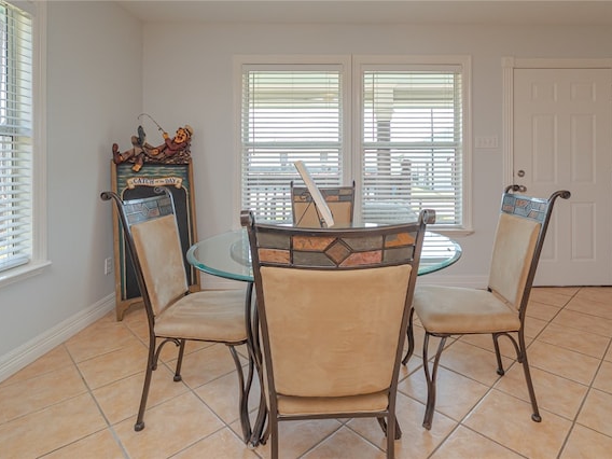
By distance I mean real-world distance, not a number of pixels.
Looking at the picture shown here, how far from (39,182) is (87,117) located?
26.5 inches

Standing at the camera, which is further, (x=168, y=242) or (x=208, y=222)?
(x=208, y=222)

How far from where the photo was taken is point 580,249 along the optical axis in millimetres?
3273

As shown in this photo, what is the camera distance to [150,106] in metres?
3.14

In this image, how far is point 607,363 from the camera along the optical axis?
192 cm

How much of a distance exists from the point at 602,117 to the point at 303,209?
3.02 metres

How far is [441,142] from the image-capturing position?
10.6 ft

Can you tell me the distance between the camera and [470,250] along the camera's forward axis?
3.28 m

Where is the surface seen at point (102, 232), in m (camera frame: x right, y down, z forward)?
(-1.59, 0.02, 2.62)

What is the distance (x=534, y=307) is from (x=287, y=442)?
2.43m

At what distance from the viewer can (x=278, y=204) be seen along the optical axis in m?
3.23

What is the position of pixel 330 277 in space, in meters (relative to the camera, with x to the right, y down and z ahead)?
(0.06, 0.12, 0.87)

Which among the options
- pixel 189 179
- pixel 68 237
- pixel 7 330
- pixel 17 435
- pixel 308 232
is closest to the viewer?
pixel 308 232

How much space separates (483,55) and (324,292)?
11.0ft

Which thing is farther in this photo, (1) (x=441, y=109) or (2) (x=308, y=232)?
(1) (x=441, y=109)

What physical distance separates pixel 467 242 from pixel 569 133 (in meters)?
1.40

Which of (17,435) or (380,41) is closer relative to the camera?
(17,435)

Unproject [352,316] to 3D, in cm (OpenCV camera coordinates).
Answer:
(13, 23, 90)

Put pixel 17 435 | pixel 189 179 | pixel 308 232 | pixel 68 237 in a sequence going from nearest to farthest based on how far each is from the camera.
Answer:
1. pixel 308 232
2. pixel 17 435
3. pixel 68 237
4. pixel 189 179

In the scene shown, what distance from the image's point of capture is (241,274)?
124 cm

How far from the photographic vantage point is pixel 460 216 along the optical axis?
10.7 ft

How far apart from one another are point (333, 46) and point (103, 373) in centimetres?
314

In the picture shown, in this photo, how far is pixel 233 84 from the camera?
10.3 feet
